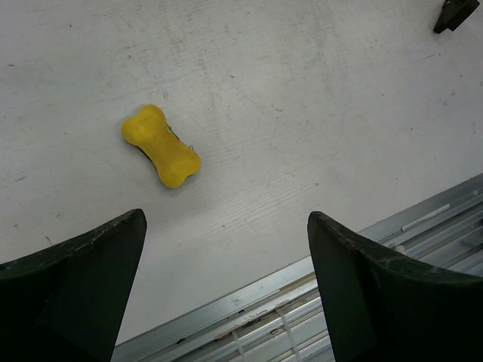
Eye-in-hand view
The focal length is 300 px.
| fingertip distance (the bone-shaped yellow eraser at <161, 145>) | 5.2 in |
